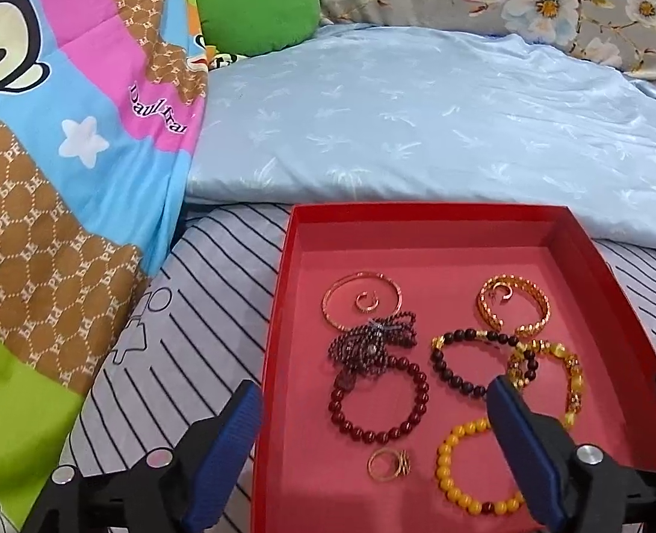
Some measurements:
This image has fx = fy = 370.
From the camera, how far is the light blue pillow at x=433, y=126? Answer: About 41.6 centimetres.
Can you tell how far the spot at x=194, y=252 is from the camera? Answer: The camera is 33.1 centimetres from the spot at x=194, y=252.
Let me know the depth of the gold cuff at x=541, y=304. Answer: It's roughly 25.6 centimetres from the lens.
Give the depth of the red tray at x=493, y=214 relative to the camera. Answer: The camera is 28.5 centimetres from the red tray at x=493, y=214.
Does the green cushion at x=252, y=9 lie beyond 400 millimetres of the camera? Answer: yep
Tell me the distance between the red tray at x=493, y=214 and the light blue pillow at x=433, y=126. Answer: It's about 18.3 centimetres.
